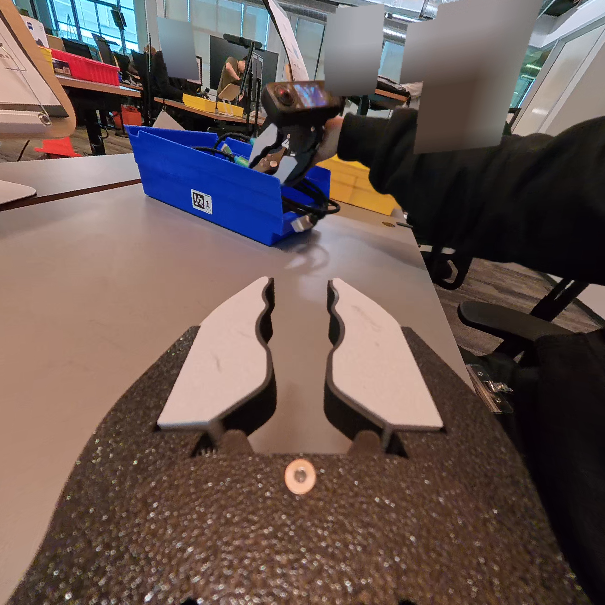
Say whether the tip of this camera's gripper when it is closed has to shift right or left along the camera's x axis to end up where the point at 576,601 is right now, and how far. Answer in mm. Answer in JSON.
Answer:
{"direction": "right", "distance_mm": 42}

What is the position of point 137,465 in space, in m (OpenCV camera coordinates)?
(-0.035, 0.035, 0.054)

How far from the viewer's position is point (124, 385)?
0.581 feet

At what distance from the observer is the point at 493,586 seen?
3.7 centimetres

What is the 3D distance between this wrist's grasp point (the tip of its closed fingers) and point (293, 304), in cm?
15.5

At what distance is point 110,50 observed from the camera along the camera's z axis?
12.252 feet

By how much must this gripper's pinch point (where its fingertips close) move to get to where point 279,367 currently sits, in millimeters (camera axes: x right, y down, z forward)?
(-20, 67, 76)

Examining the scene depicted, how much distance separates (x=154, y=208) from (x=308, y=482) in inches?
19.31

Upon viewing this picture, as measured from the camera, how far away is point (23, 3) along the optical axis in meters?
4.116

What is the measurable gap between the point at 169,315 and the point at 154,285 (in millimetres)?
55

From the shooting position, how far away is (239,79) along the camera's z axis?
3.467 m

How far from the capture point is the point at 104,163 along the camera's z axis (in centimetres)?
55.1

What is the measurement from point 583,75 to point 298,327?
440.6 centimetres

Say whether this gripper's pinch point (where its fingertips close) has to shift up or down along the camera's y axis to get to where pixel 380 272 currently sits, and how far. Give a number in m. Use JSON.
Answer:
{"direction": "up", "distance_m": 0.039}

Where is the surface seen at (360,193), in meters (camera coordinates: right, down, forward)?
(0.169, -0.320, 0.743)

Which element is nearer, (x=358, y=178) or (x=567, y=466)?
(x=567, y=466)

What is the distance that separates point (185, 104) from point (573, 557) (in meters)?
3.893

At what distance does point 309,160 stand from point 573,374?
1.375ft

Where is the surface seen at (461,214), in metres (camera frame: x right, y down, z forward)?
(0.227, -0.126, 0.363)

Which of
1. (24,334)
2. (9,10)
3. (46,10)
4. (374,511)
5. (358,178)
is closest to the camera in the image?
(374,511)

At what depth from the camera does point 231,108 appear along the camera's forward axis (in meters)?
3.154

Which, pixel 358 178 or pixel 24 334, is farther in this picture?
pixel 358 178

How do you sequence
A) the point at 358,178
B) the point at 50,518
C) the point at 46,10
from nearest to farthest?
the point at 50,518 < the point at 358,178 < the point at 46,10

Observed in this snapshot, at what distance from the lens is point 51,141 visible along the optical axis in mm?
2493

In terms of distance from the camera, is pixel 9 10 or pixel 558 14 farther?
pixel 558 14

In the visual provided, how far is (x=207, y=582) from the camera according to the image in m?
0.037

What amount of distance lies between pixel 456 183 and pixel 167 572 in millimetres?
436
